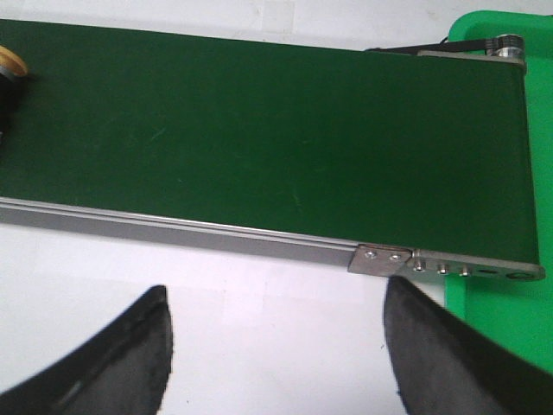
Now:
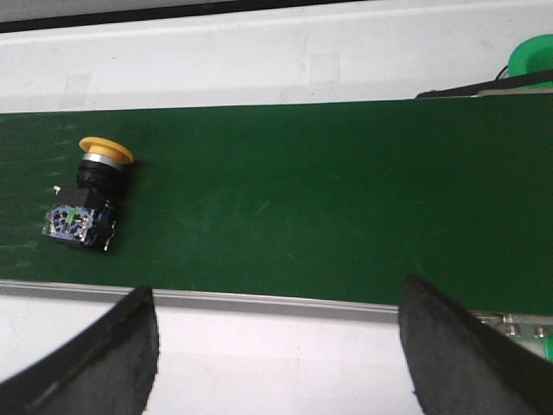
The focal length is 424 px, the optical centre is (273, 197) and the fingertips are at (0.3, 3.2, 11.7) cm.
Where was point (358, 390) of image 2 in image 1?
[277, 321]
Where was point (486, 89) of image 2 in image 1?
[426, 50]
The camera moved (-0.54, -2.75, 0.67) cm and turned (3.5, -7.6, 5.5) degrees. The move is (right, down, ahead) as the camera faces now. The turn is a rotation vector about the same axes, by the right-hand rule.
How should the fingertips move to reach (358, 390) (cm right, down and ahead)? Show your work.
Same point in image 1: (277, 321)
Lens distortion: small
Without the rotation = (277, 321) rotated by (-3.5, 7.6, -5.5) degrees = (348, 348)
Parallax in y = 348 - 390 = -42 px
Pixels from centre = 348 - 197 = 151 px
Depth = (focal length * move down - pixels from centre * move ahead) / parallax = (424 * (-2.75) - 151 * 0.67) / (-42) = (-1166 - 101.17) / (-42) = -1267.17 / (-42) = 30.2 cm
Right of the camera ≈ 5.9 cm
Down from the camera ≈ 13.6 cm
Offset = (right, down, depth) - fingertips = (5.9, 13.6, 30.2) - (0.3, 3.2, 11.7) = (5.6, 10.4, 18.5) cm
Would the fingertips close on that exact spot? no
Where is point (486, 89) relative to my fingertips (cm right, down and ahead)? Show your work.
Same point in image 1: (426, 50)
Lens distortion: small
Without the rotation = (426, 50) rotated by (-3.5, 7.6, -5.5) degrees = (475, 54)
Parallax in y = 54 - 89 = -35 px
Pixels from centre = 54 - 197 = -143 px
Depth = (focal length * move down - pixels from centre * move ahead) / parallax = (424 * (-2.75) - (-143) * 0.67) / (-35) = (-1166 - (-95.81)) / (-35) = -1070.19 / (-35) = 30.6 cm
Right of the camera ≈ 15.2 cm
Down from the camera ≈ -7.7 cm
Offset = (right, down, depth) - fingertips = (15.2, -7.7, 30.6) - (0.3, 3.2, 11.7) = (14.9, -10.9, 18.9) cm
Would the fingertips close on that exact spot? no
